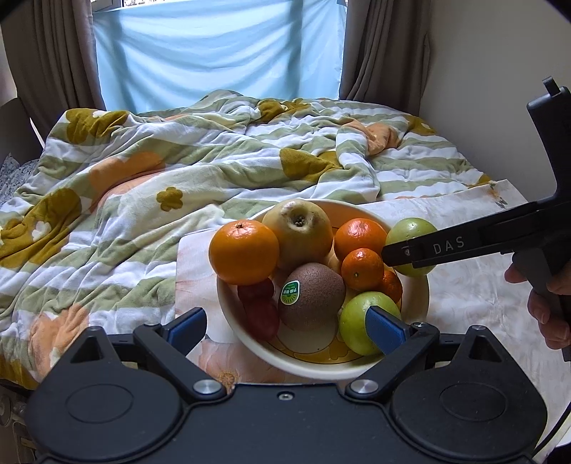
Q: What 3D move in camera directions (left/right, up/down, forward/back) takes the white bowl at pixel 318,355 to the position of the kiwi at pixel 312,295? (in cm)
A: left: 0.7, up: 5.3, back: 0.6
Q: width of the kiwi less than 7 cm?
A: Yes
